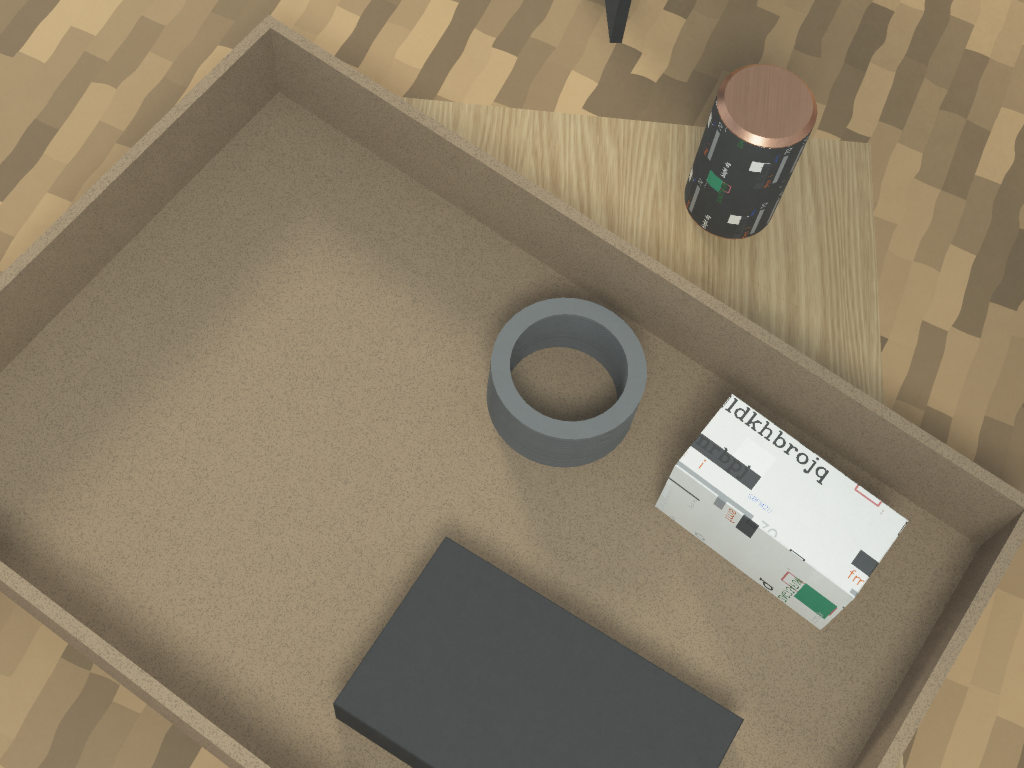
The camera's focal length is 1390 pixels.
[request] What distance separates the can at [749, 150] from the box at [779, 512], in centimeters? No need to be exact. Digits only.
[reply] 24
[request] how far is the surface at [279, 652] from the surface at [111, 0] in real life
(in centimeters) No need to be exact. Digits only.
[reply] 52
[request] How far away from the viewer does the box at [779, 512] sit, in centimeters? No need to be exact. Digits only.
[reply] 83
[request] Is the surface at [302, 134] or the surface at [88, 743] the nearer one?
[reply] surface at [88, 743]
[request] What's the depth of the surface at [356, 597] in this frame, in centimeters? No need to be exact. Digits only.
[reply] 86
